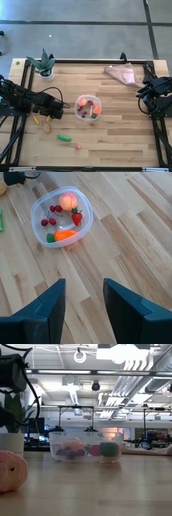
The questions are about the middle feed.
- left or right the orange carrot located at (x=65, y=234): left
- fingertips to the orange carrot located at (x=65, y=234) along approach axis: 342 mm
